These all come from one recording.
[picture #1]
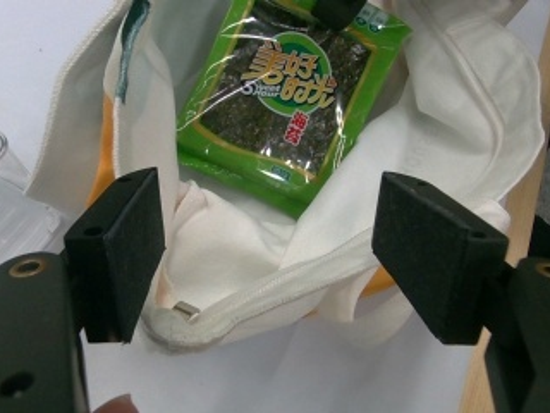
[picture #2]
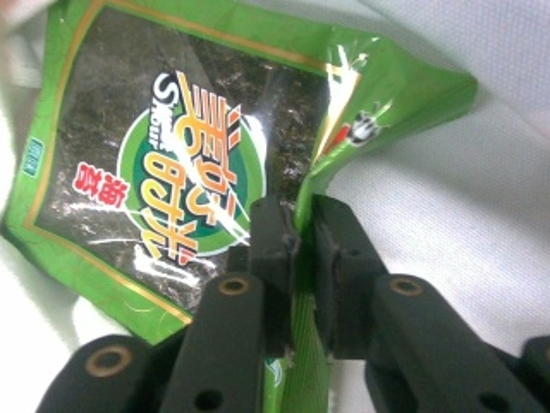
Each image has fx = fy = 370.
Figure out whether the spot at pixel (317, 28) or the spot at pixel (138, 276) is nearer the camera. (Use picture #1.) the spot at pixel (138, 276)
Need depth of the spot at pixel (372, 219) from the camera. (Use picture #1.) ~211 millimeters
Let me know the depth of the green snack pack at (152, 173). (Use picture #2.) ~97 millimeters
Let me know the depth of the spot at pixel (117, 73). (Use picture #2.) ~98 millimeters
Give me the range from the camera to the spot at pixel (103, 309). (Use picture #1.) ~75 millimeters
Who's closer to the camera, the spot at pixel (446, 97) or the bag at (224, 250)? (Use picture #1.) the bag at (224, 250)
